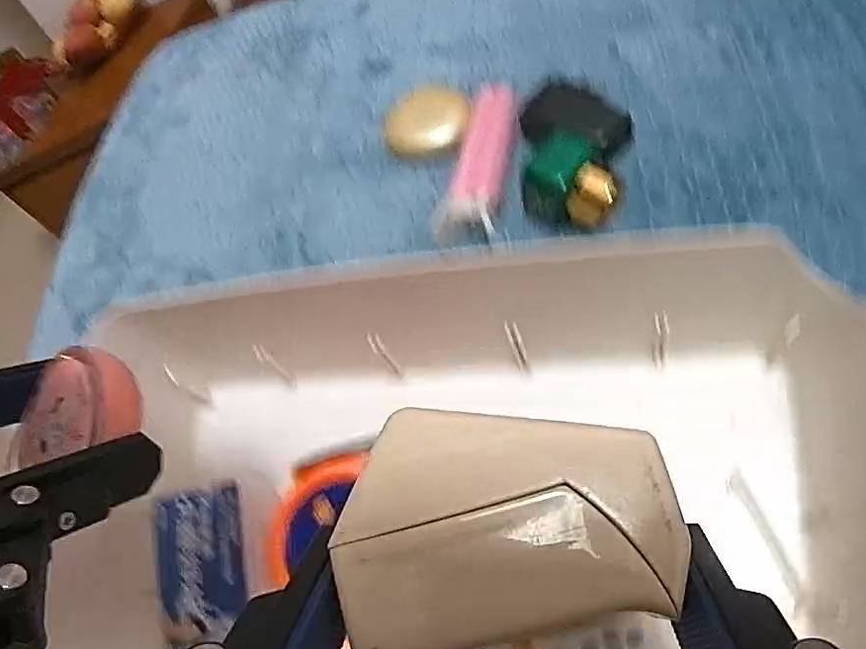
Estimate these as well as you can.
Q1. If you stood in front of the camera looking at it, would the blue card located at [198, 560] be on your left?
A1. No

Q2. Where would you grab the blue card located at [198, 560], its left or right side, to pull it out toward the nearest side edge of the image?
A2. Left

